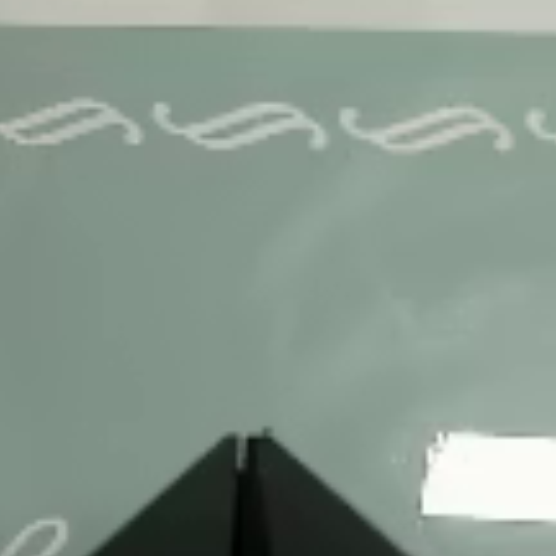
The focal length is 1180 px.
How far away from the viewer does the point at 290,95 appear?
25.1cm

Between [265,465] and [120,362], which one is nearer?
[265,465]

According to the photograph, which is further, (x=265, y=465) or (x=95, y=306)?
(x=95, y=306)

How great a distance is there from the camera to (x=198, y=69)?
249mm

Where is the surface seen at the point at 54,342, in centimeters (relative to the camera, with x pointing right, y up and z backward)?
(-5.2, -1.5, -27.1)

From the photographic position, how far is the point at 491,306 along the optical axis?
10.62 inches

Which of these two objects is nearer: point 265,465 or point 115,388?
point 265,465

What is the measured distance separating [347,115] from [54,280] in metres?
0.076

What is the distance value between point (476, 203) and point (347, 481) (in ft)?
0.260

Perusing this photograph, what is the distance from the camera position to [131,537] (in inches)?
5.90

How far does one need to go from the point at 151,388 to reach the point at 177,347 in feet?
0.042

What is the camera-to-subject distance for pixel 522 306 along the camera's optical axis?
0.885ft

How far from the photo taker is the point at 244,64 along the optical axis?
0.249 m

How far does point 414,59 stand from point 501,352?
0.074m

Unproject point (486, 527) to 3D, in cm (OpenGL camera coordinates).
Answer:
(5.2, -6.2, -29.9)

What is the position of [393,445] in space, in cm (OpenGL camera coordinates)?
(2.8, -4.0, -28.8)

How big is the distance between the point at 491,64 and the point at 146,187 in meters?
0.078

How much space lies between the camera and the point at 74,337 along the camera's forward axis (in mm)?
271

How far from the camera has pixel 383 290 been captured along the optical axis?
267mm

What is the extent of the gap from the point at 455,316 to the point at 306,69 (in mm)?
67

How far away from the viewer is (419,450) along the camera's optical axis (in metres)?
0.289
